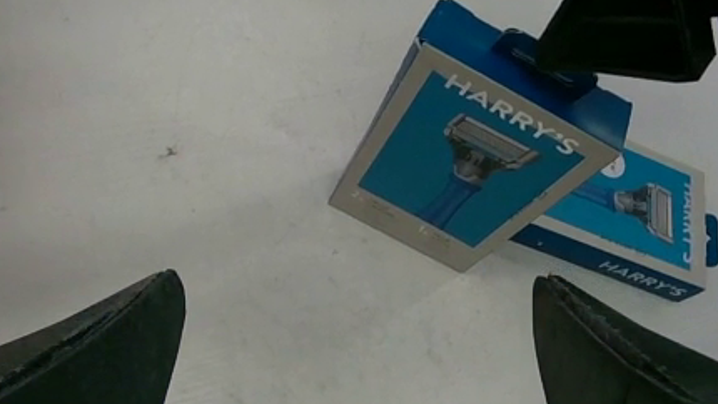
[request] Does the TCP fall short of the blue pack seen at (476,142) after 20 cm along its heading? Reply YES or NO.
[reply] NO
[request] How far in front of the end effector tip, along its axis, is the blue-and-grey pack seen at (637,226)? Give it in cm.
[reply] 23.3
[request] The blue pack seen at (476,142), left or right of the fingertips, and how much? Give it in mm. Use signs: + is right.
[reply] 53
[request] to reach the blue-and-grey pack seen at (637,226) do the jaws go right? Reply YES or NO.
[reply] YES
